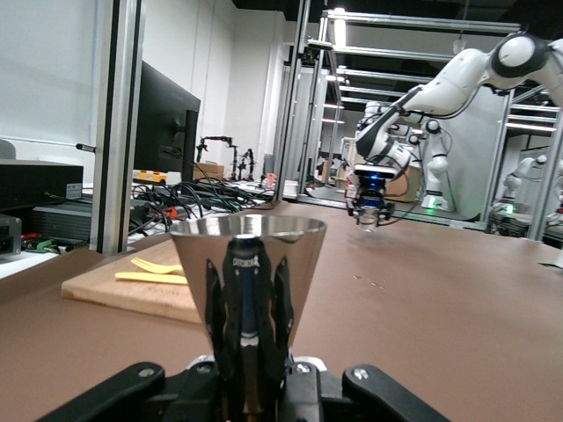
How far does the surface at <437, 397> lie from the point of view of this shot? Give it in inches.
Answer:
Approx. 11.1 in.
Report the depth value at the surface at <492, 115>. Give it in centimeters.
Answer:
Approx. 227.2 cm.
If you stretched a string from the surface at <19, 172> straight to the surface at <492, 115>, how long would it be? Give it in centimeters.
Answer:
Approx. 258.5 cm.
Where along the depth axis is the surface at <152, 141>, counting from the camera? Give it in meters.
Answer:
Approx. 1.096 m.
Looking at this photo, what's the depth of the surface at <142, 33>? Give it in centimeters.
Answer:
Approx. 48.9 cm.
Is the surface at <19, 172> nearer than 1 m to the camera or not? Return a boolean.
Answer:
True
